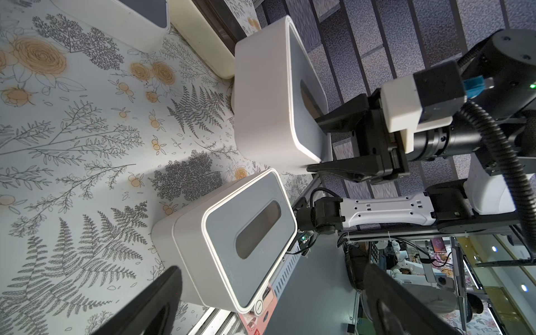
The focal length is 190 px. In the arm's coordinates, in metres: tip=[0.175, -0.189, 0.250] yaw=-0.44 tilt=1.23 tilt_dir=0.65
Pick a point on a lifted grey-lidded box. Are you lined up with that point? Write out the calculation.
Lifted grey-lidded box: at (262, 98)
Where the gripper would land if it went straight down: (113, 278)
Offset right in the picture: about 0.005 m
Offset up in the picture: about 0.131 m
Picture right, in the arm's axes = (cos(yaw), sin(yaw)) = (cos(-0.44), sin(-0.44)) = (0.905, -0.426)
Picture up, in the arm's axes = (-sin(yaw), cos(yaw)) = (0.426, 0.905)
Move = offset right * picture right + offset up * picture up = 0.005 * (0.905, -0.426) + 0.131 * (0.426, 0.905) = (0.060, 0.116) m
Goal = tip + move = (0.175, -0.189) + (0.060, 0.116) = (0.235, -0.073) m
Distance to move = sqrt(0.060^2 + 0.116^2) = 0.131 m
Lined up (within 0.02 m)? 0.131 >= 0.02, so no
